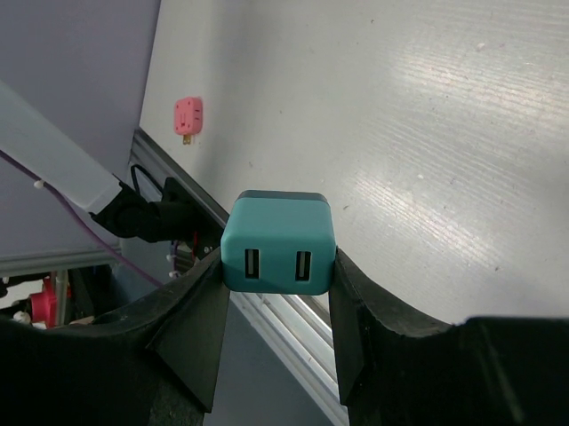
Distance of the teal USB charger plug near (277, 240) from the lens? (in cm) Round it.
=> 12
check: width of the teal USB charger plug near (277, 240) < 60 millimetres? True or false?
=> true
